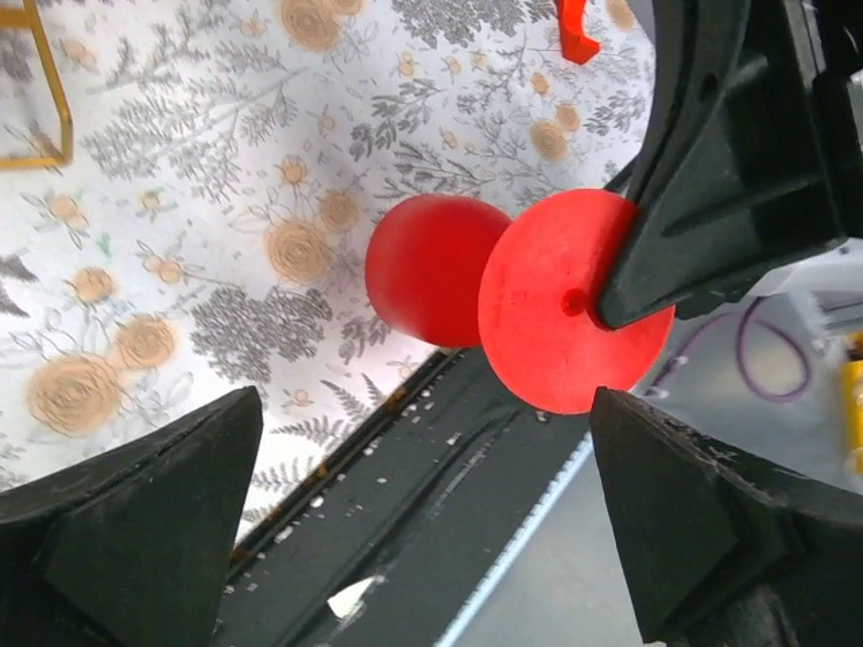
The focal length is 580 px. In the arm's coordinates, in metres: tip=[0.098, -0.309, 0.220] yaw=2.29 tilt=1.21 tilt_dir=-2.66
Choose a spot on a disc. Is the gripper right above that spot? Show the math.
Disc: pixel (438, 232)
Going straight down, the gripper lands at: (229, 446)
Gap right in the image ≈ 0.056 m
Gap up in the image ≈ 0.093 m
Image right, in the arm's axes = (cos(yaw), sin(yaw)) = (cos(2.29), sin(2.29)) = (-0.659, 0.752)
Image up, in the arm's axes = (-sin(yaw), cos(yaw)) = (-0.752, -0.659)
Move = gap right × image right + gap up × image up = 0.056 × (-0.659, 0.752) + 0.093 × (-0.752, -0.659) = (-0.107, -0.019) m
Target = tip + move = (0.098, -0.309) + (-0.107, -0.019) = (-0.009, -0.328) m
Distance to move = √((-0.107)² + (-0.019)²) = 0.109 m
Lined up (within 0.02 m)? 0.109 ≥ 0.02, so no
